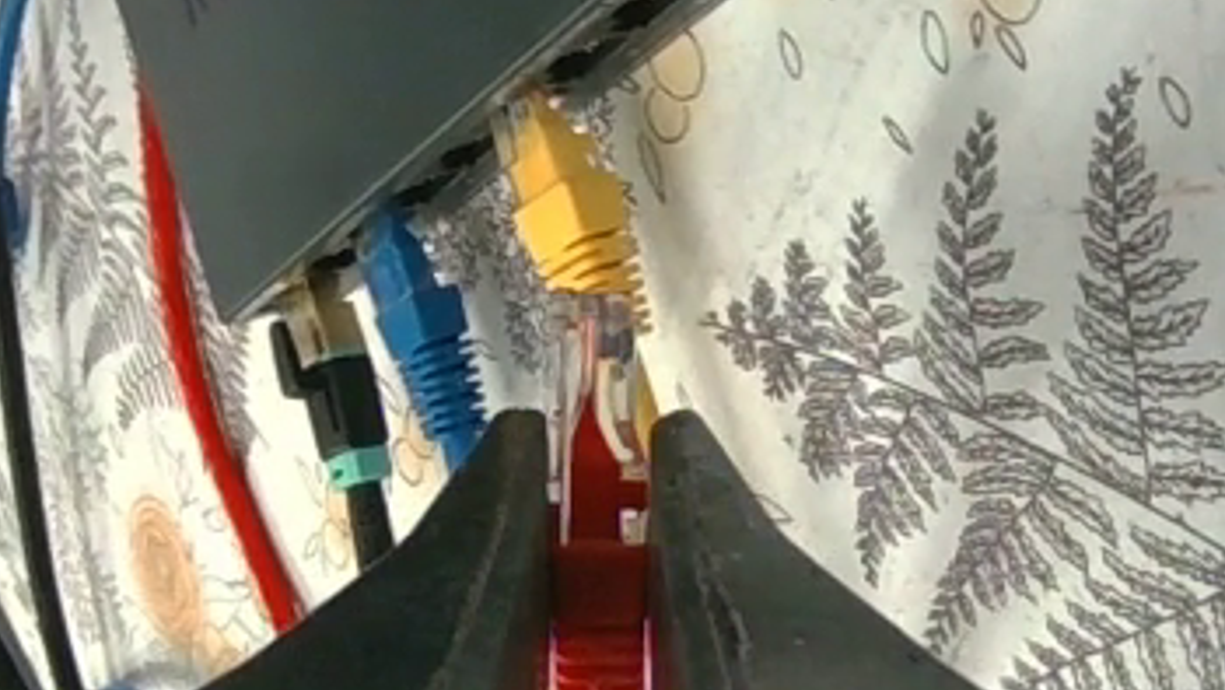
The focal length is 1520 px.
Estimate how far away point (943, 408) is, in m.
0.18
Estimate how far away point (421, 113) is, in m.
0.20
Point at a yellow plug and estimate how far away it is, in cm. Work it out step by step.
Pixel: (572, 211)
Edges: (512, 215), (625, 192)
Apparent size = sqrt((625 - 512)^2 + (215 - 192)^2) = 115 px
Real size ≈ 1.6 cm
Distance = focal length * real size / apparent size = 1520 * 1.6 / 115 = 21.1 cm
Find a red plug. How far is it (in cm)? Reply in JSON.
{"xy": [607, 537], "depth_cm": 14.1}
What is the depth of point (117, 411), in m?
0.37
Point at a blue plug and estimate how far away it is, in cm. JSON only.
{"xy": [418, 327], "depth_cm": 23.0}
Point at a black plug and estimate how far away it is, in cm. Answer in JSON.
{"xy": [330, 397], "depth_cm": 25.1}
